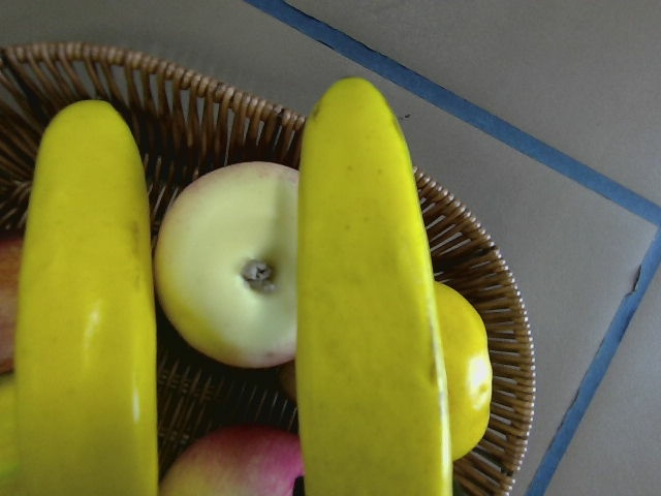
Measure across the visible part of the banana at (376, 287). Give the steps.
True size ≈ 3.3 cm
Opposite edges: (298, 293), (433, 284)
Apparent size = √((433 - 298)² + (293 - 284)²) = 135 px
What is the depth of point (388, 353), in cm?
10.7
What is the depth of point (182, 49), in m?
0.231
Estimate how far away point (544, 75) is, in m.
0.250
